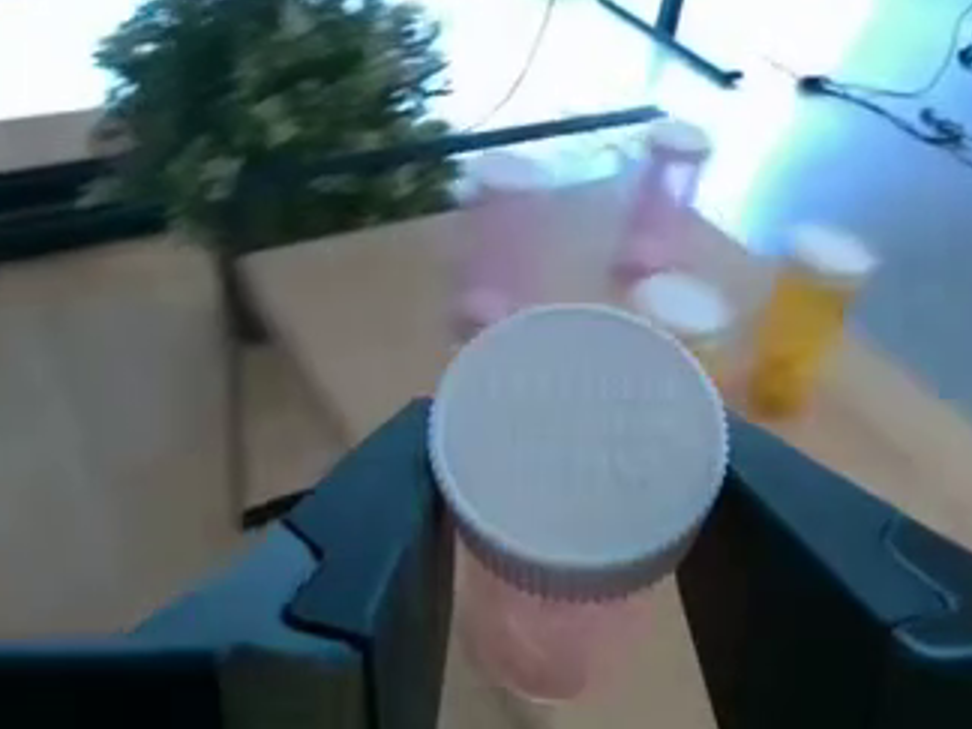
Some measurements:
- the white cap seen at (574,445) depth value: 8.4 cm.
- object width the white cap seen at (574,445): 2.5 cm.
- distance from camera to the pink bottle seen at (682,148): 34.7 cm.
